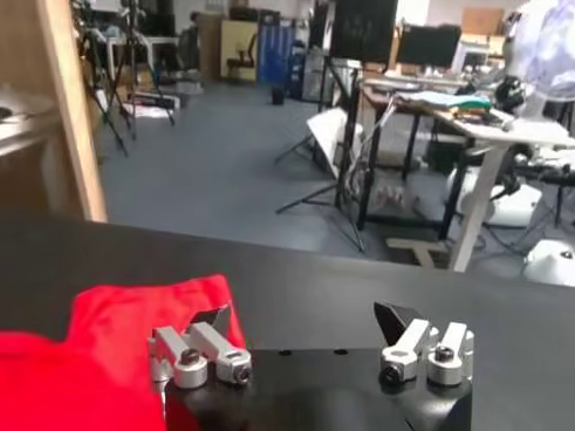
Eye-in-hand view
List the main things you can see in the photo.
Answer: Red cloth, gripper fingers, black tabletop, desk, monitors, tripods
How far is the point at x=518, y=317 away from the point at x=132, y=316? Round it. Reply in plain English.
Answer: approx 0.38 metres
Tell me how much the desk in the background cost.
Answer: Can't tell from the photo
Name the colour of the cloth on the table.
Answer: Red
Next: depth of the point at x=416, y=217 minus depth of the point at x=223, y=281. Round it. Reply in plain English.
Answer: 2.12 metres.
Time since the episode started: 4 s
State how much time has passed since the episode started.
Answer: 4 s
Report the point-to-point distance between the point at x=493, y=375 and the point at x=469, y=118. Round it. Reply in plain English.
Answer: It's about 1.24 metres.
How far away does the point at x=132, y=316 sit from the point where this was shot? Round it. Reply in plain English.
Answer: I'd estimate 0.33 metres.
